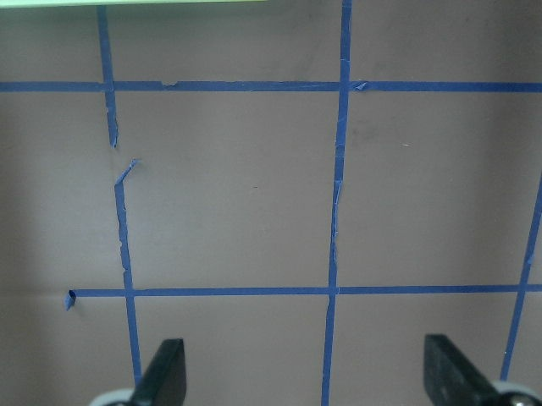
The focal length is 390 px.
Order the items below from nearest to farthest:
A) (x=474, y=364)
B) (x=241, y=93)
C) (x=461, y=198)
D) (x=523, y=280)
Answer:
(x=241, y=93)
(x=461, y=198)
(x=523, y=280)
(x=474, y=364)

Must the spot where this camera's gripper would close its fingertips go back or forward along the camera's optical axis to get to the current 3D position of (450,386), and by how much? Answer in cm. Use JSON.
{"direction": "back", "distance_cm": 3.8}

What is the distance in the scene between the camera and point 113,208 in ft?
1.439

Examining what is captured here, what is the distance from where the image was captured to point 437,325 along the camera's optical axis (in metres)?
0.495

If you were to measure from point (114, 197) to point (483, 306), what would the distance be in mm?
461

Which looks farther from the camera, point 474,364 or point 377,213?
point 474,364

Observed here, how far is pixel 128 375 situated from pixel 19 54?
39.2 centimetres

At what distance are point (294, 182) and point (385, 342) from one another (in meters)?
0.242

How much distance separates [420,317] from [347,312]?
9.3 cm

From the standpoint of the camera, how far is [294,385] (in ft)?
1.681

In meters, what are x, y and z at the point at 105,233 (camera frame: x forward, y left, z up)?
(0.446, 0.189, -0.032)

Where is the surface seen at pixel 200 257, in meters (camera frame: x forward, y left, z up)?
(0.459, 0.084, -0.062)

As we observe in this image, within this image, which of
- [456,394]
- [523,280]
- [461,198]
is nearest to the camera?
[456,394]

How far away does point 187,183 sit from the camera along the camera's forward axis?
0.434 meters

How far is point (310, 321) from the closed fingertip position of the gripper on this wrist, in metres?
0.340

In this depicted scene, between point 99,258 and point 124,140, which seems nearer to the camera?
point 124,140

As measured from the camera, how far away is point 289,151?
0.428m

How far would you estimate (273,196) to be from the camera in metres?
0.441

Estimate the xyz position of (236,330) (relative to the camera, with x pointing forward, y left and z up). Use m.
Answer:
(0.487, 0.044, -0.156)

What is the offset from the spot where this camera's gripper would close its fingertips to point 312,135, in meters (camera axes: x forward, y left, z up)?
(0.264, -0.032, 0.132)

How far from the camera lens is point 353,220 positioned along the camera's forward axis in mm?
452

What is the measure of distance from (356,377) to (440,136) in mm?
321

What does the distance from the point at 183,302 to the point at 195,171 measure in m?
0.162

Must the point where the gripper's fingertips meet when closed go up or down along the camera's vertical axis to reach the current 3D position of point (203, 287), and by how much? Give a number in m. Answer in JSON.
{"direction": "down", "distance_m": 0.041}

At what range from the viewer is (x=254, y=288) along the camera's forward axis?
1.548 feet

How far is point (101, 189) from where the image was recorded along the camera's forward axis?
0.432 meters

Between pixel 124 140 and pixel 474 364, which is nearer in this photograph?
pixel 124 140
